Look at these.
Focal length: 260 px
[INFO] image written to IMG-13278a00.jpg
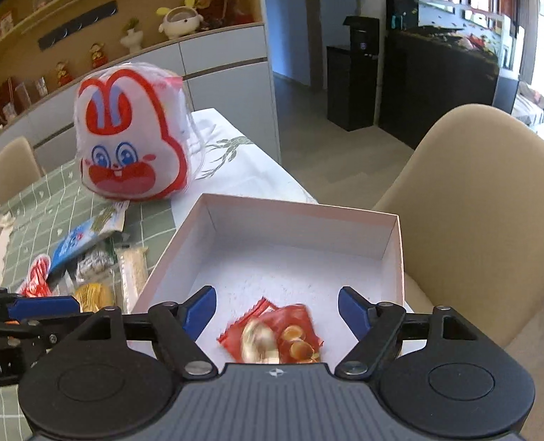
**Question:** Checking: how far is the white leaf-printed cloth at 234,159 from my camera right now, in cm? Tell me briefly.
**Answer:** Its depth is about 41.5 cm.

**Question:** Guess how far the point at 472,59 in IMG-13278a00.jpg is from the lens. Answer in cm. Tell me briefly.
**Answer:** The depth is 100.3 cm.

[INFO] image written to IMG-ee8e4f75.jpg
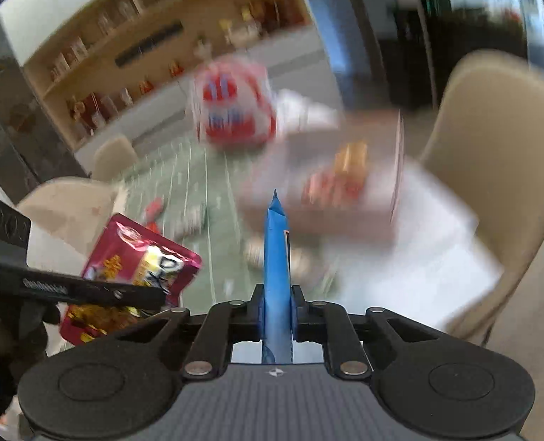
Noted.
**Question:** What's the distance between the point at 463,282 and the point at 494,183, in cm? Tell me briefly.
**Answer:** It comes to 38.3 cm.

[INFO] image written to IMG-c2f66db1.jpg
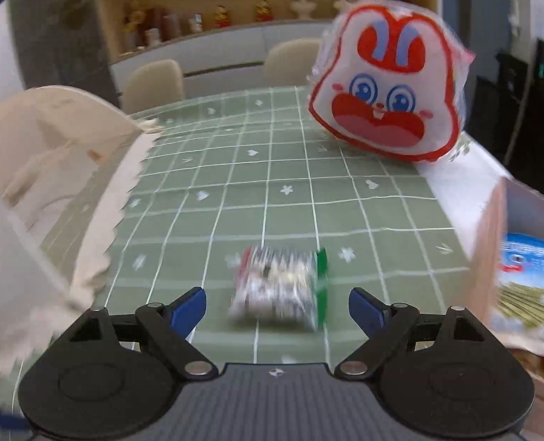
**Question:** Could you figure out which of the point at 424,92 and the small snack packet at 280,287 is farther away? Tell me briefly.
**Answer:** The point at 424,92 is more distant.

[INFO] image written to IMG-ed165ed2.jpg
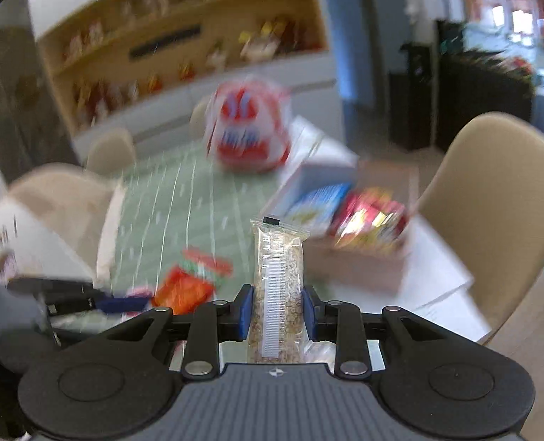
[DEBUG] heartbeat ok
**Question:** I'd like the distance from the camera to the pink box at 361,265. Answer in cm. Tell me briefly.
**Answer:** About 28.3 cm from the camera.

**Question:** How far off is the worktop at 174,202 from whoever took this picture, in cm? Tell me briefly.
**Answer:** Estimated at 57.6 cm.

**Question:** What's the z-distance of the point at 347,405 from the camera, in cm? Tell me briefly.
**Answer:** Depth: 4.3 cm.

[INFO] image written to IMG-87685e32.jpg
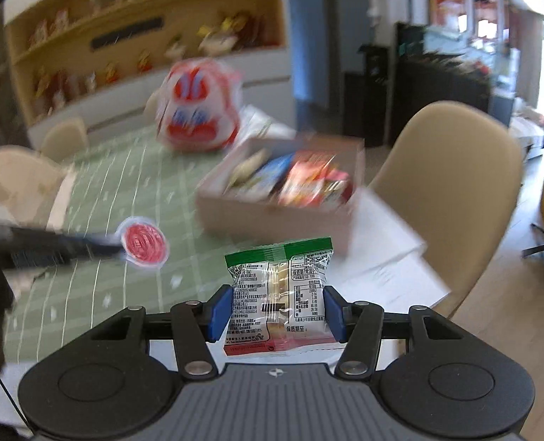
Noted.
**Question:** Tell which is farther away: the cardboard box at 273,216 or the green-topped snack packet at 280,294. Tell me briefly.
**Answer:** The cardboard box is the farther one.

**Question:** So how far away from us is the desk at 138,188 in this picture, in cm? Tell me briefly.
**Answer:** It's roughly 48.1 cm from the lens.

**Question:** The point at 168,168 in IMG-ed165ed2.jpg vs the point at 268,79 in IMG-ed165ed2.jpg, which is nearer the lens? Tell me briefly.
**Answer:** The point at 168,168 in IMG-ed165ed2.jpg is the nearer one.

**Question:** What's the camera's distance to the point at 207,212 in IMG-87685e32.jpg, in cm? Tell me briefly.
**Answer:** 33.2 cm or so.

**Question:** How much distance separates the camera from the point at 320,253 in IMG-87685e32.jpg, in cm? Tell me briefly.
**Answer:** Maybe 14.5 cm.

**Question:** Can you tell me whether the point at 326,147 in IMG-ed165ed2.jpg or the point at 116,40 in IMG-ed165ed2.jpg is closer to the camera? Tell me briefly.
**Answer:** It looks like the point at 326,147 in IMG-ed165ed2.jpg is nearer.

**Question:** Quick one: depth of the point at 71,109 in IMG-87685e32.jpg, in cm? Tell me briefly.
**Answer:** Roughly 108.7 cm.

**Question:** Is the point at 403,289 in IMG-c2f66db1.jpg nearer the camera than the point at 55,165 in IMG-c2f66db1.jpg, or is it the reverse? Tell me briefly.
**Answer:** That's the point at 403,289 in IMG-c2f66db1.jpg.

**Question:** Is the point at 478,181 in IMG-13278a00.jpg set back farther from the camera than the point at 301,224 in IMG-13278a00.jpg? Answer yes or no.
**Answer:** Yes

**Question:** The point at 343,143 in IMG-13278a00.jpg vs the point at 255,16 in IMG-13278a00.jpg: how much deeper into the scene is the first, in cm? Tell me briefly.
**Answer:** Estimated 90.1 cm.

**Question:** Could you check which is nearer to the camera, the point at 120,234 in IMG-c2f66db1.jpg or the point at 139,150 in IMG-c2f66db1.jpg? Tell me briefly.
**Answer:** The point at 120,234 in IMG-c2f66db1.jpg, by the look of it.

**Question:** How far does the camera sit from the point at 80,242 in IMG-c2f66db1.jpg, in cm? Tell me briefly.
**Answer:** Somewhere near 25.5 cm.

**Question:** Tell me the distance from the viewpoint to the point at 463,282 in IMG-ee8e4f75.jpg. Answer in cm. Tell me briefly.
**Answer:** Close to 21.4 cm.

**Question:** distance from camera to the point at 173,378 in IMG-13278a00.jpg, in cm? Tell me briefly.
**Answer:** The camera is 5.0 cm from the point at 173,378 in IMG-13278a00.jpg.

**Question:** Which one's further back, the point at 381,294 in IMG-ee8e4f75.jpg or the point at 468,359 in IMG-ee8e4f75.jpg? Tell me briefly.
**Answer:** That would be the point at 381,294 in IMG-ee8e4f75.jpg.

